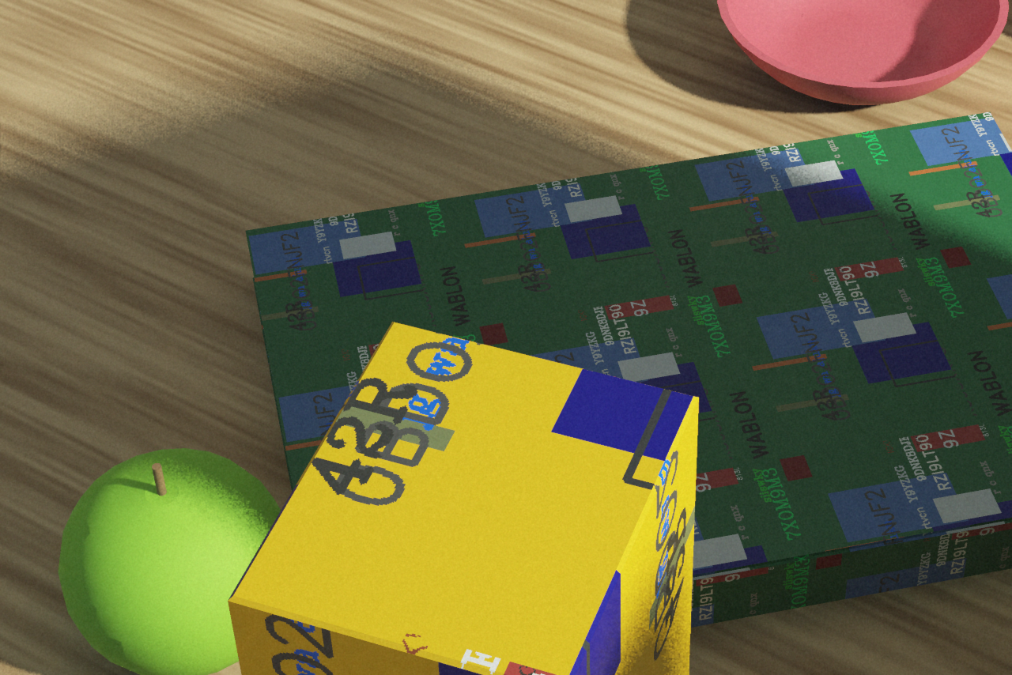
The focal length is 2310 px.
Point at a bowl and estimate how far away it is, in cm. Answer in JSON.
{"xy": [865, 43], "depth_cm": 82.5}
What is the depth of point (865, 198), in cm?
73.9
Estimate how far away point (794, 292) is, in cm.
70.9
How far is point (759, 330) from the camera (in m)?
0.698
